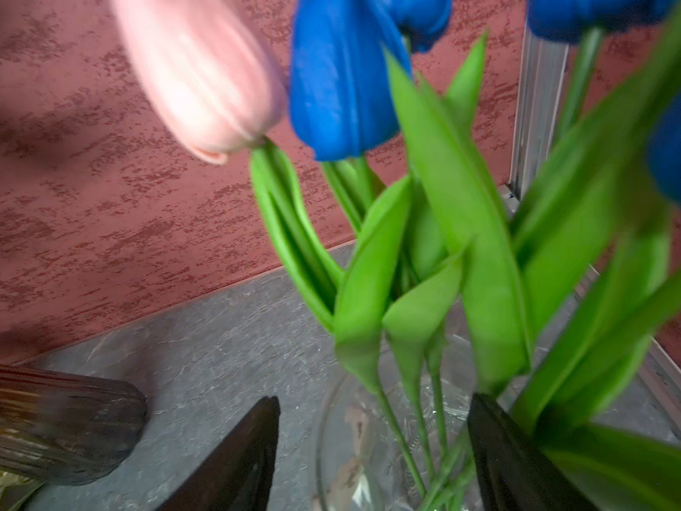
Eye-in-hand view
### Which vertical edge of the frame is not the closest one to the dark flared vase, right or left?
right

### A puck slides from the dark flared vase horizontally toward the right border of the image. Will it go over the image's central vertical line?
yes

